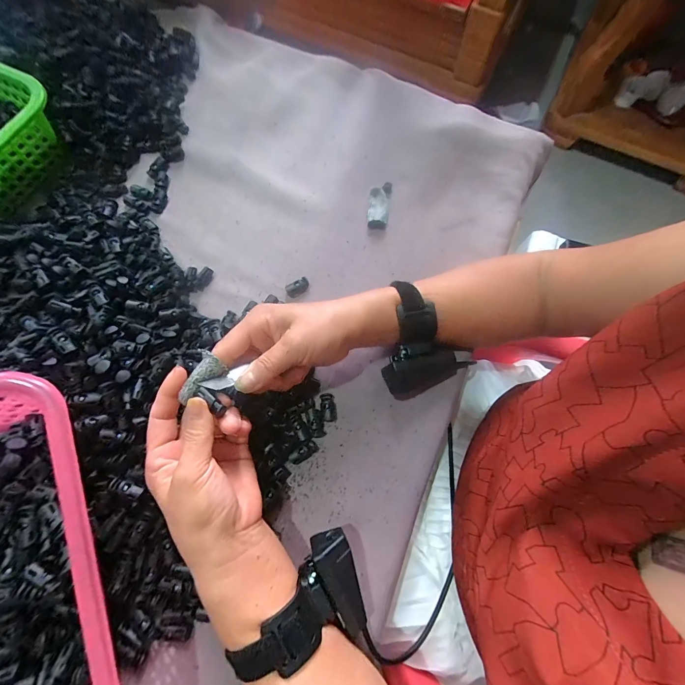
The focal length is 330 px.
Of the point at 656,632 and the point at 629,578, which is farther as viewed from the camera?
the point at 629,578

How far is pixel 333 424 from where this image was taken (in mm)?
342

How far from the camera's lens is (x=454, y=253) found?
1.339 ft

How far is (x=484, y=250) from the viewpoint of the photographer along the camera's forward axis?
408 mm

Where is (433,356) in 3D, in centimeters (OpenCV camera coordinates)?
(8.7, 1.3, 32.0)

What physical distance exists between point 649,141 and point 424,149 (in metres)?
1.18

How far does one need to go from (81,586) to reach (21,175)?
0.45 meters

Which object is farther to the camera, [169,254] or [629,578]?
[169,254]

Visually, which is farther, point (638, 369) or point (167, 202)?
point (167, 202)

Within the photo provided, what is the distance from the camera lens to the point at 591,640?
0.594ft

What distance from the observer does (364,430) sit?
34.1cm

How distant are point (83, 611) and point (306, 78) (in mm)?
631

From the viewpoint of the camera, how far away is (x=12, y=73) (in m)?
0.38

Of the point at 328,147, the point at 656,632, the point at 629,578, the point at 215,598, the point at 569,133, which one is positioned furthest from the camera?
the point at 569,133

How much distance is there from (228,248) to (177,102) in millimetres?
227

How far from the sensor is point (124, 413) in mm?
311

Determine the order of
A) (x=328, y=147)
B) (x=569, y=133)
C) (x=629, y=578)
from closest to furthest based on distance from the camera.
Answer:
(x=629, y=578) < (x=328, y=147) < (x=569, y=133)

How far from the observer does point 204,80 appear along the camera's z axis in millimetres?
486

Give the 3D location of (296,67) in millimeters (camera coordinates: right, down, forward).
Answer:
(-69, -412, 499)

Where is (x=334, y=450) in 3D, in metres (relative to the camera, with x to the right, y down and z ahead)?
(-0.008, 0.108, 0.334)

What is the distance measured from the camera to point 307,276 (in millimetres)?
392

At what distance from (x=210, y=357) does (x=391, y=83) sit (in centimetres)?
46.6

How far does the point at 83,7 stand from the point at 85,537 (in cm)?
66.7
